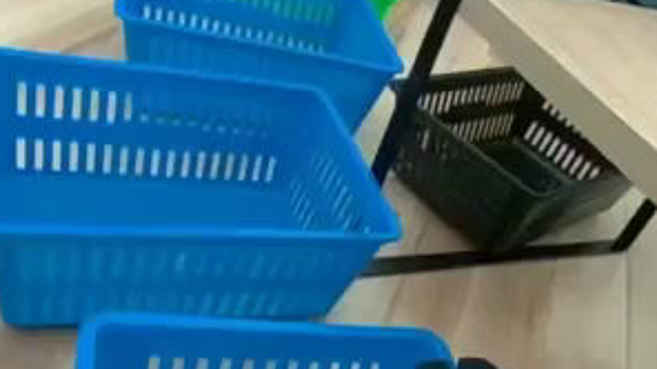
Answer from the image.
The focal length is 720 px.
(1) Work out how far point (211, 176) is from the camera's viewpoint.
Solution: It's about 14.1 inches away.
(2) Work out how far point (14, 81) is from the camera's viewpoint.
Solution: It's about 12.2 inches away.
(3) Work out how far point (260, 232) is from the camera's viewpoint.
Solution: It's about 10.1 inches away.
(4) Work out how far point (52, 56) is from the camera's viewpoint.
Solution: It's about 12.2 inches away.
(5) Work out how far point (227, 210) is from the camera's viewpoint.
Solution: It's about 13.8 inches away.
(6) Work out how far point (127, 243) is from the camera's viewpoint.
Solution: It's about 9.5 inches away.
